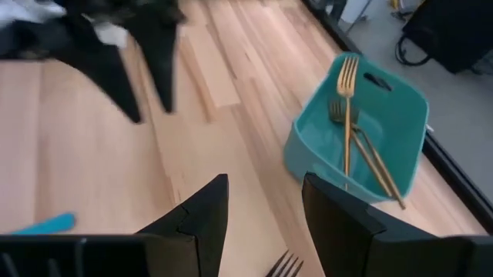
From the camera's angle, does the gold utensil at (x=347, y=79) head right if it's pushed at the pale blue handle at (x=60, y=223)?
No.
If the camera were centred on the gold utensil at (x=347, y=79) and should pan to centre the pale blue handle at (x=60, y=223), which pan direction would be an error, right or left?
Right.
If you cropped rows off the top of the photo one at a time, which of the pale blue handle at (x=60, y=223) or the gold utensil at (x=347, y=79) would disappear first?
The gold utensil.
